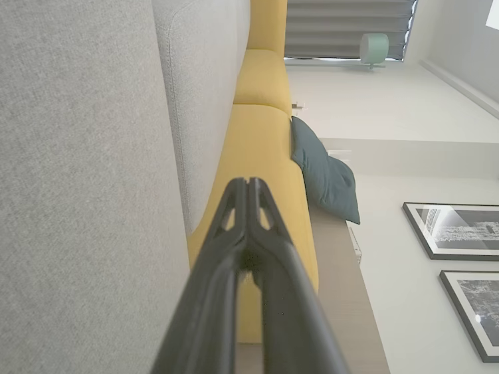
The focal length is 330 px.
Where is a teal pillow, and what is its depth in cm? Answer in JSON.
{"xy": [325, 172], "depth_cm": 140.0}
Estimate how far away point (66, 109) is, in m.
0.197
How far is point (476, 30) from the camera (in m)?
2.808
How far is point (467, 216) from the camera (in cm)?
183.7
